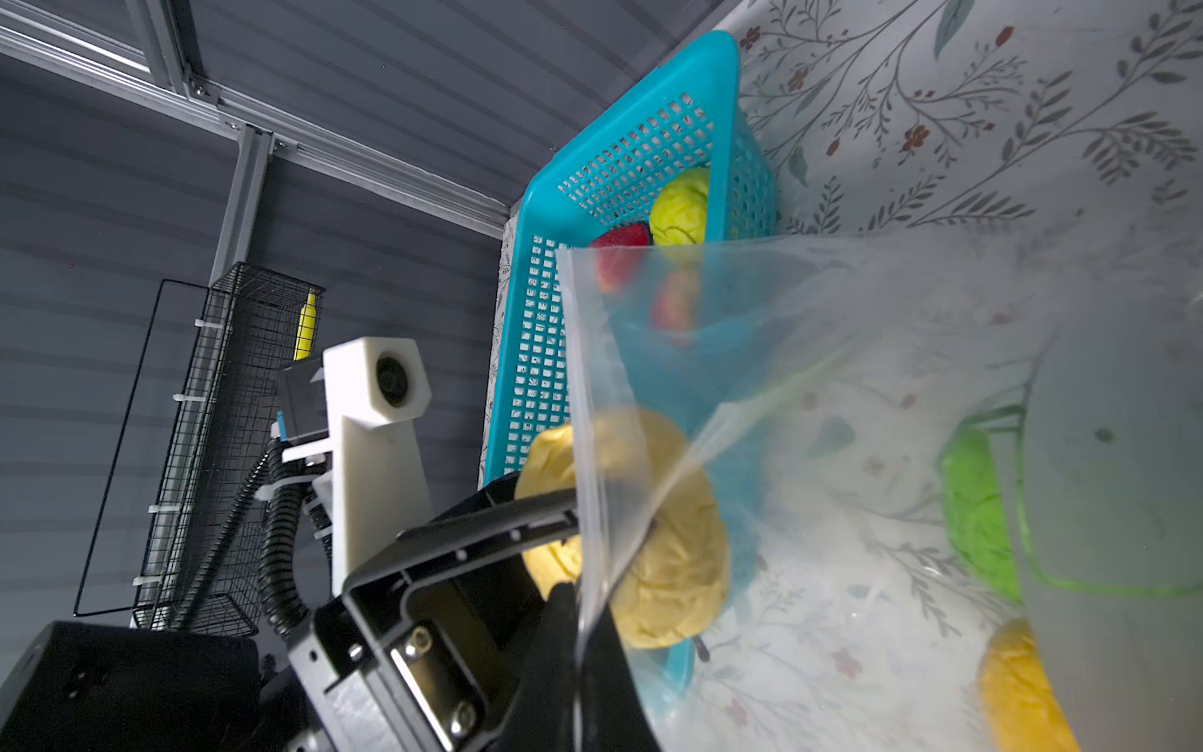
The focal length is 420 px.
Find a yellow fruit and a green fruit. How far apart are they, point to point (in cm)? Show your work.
Yellow fruit: at (1029, 724), depth: about 16.0 cm
Green fruit: at (678, 210), depth: about 29.9 cm
Difference in the image plane: about 25.2 cm
Depth difference = 29.9 - 16.0 = 13.9 cm
Total distance = sqrt(difference in the image plane^2 + depth difference^2) = sqrt(25.2^2 + 13.9^2) = 28.8 cm
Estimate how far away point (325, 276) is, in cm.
64.6
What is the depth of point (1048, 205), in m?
0.19
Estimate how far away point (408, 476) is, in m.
0.17
